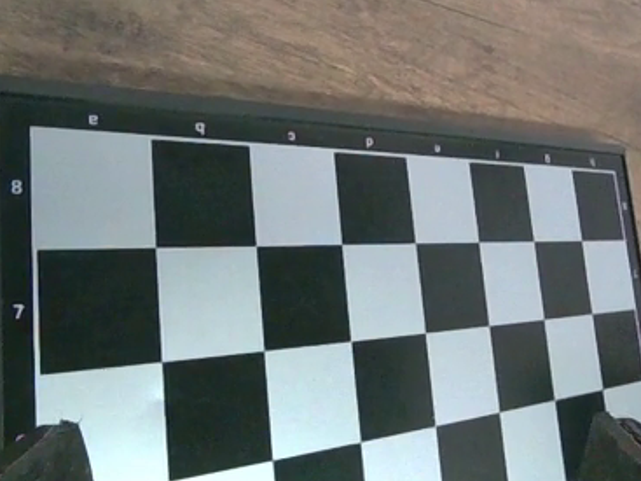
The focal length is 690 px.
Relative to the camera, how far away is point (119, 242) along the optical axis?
188mm

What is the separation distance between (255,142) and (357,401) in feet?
0.290

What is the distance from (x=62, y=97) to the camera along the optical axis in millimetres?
185

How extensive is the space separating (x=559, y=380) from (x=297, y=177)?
13.8 centimetres

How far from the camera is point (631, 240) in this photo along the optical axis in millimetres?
316

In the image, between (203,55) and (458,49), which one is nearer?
(203,55)

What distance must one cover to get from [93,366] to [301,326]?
64mm

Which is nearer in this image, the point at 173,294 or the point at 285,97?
the point at 173,294

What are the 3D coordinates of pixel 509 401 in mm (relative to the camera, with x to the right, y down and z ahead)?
(71, 60, 257)

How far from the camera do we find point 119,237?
0.189 m

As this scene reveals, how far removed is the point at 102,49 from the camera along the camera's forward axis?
0.211 meters

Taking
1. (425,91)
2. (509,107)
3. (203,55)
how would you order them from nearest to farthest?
1. (203,55)
2. (425,91)
3. (509,107)

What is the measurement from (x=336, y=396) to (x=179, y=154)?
3.50 inches

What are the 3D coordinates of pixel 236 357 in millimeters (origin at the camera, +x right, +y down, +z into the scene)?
(-24, 34, 202)

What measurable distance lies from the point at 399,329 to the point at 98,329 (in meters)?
0.100

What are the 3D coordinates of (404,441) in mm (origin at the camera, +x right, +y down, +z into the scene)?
(28, 66, 229)

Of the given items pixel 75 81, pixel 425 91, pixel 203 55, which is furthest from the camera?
pixel 425 91

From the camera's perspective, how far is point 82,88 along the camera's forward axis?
0.619 feet

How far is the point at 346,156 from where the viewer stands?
23.4 centimetres

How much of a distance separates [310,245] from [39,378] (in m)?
0.088

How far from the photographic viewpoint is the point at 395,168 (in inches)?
9.63

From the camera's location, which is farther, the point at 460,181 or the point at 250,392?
the point at 460,181

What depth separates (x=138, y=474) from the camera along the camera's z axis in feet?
0.598
